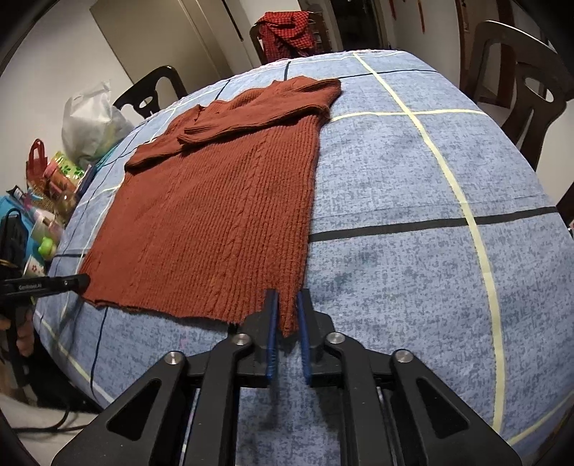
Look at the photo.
Under 30 cm from the camera, the surface at column 460, row 204? (yes/no)
=> Yes.
Could you estimate how far the surface at column 338, row 405 is from the camera, in centimeters?
=> 8.6 cm.
So how far is the surface at column 240, row 70 from the surface at column 202, row 174, in centimeters?
=> 117.5 cm.
Checking: how far is the surface at column 459, row 320 from the surface at column 362, row 265, in centimeters?
=> 6.8 cm.
Find out if the surface at column 459, row 320 is farther than 4 cm from the camera
(yes/no)
=> Yes.
Given 9 cm, is the surface at column 362, row 265 nearer the camera than that? (yes/no)
=> No.
Tell me how far it is between the surface at column 460, row 204 and the surface at column 338, row 405. (Unit: centimeters)
=> 14.9 cm.
Find the depth of the surface at column 244, row 382. (Unit: centimeters)
=> 6.5 cm.
